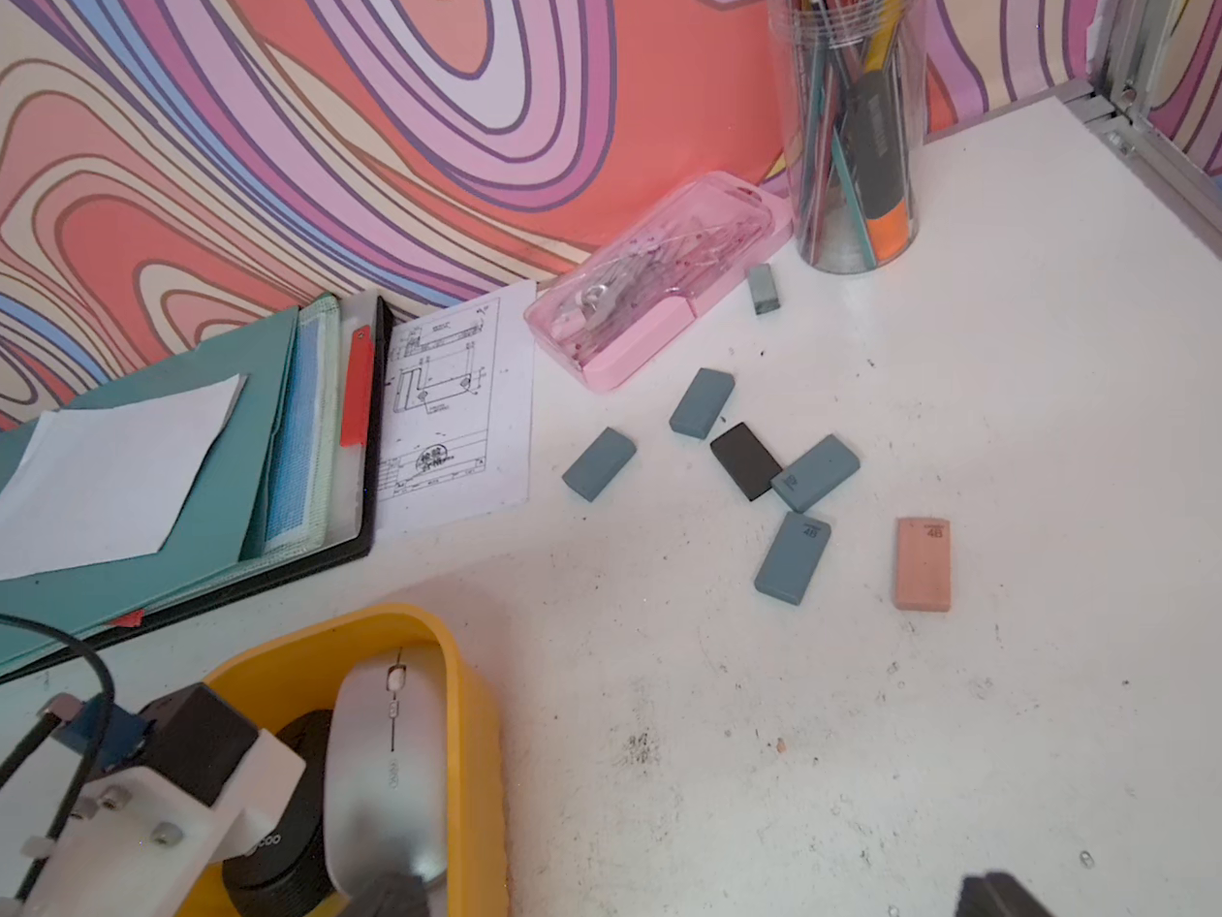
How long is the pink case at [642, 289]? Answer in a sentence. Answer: The object referred to as the pink case at [642, 289] is roughly 201 mm long.
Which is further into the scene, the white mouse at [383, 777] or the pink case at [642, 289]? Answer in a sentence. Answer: Seen from the camera, of the white mouse at [383, 777] and the pink case at [642, 289] the further one is the pink case.
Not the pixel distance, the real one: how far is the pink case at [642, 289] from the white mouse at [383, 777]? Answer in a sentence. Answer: The distance from the pink case at [642, 289] to the white mouse at [383, 777] is 347 mm.
